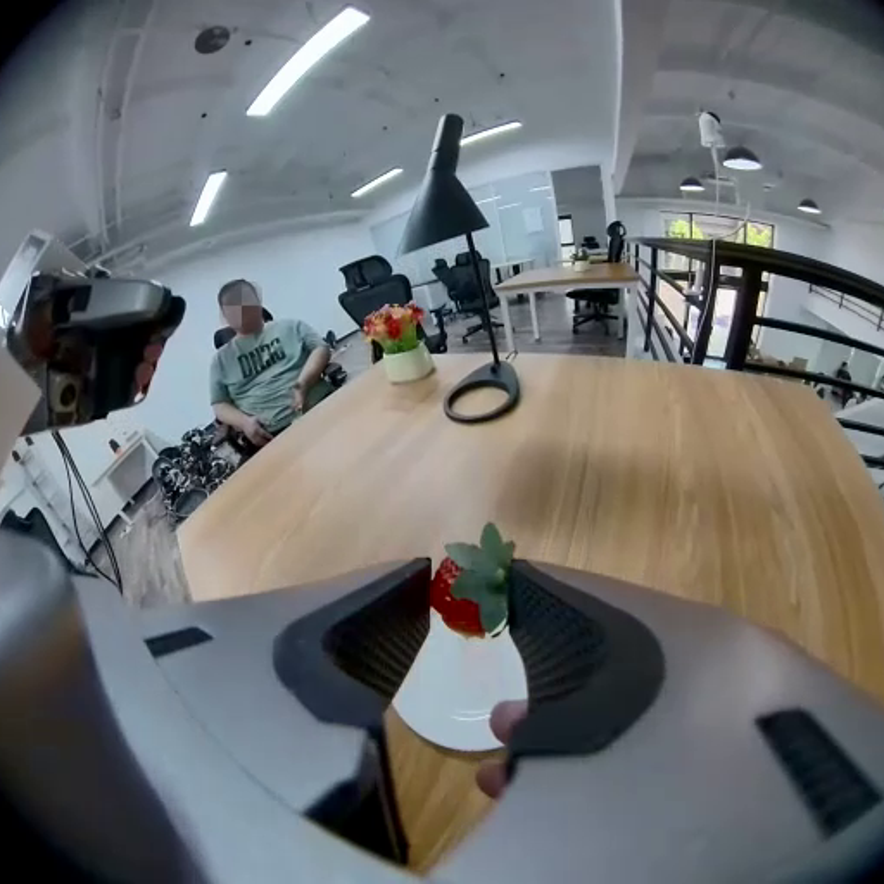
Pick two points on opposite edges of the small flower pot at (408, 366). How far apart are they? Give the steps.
Physical span ~ 12.1 cm
Edge pixels: (386, 371), (431, 359)
Span in the image = sqrt((431 - 386)**2 + (371 - 359)**2) = 47 px
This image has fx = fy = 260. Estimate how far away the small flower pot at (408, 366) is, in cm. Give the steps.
Depth = focal length * physical span / span in the image = 260 * 12.1 / 47 = 66.9 cm
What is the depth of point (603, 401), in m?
0.42
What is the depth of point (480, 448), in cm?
39.0
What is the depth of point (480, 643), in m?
0.19
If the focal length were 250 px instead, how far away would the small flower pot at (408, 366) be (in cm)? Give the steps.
Depth = focal length * physical span / span in the image = 250 * 12.1 / 47 = 64.4 cm
